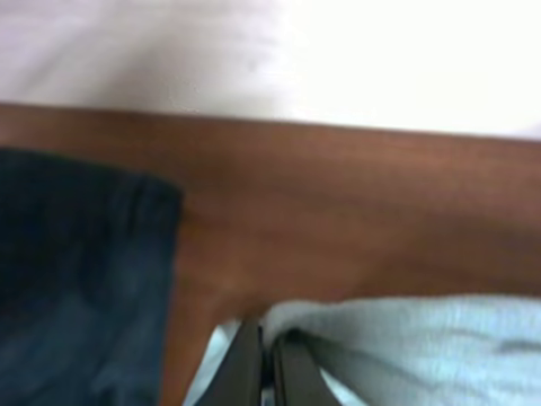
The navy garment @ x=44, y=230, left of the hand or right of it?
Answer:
left
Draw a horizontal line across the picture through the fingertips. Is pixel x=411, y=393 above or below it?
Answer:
below
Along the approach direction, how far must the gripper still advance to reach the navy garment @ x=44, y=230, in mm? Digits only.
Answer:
168
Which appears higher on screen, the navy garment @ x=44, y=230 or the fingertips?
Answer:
the navy garment @ x=44, y=230
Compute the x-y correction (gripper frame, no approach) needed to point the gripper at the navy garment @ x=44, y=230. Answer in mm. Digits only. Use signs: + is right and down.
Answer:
(-173, 68)
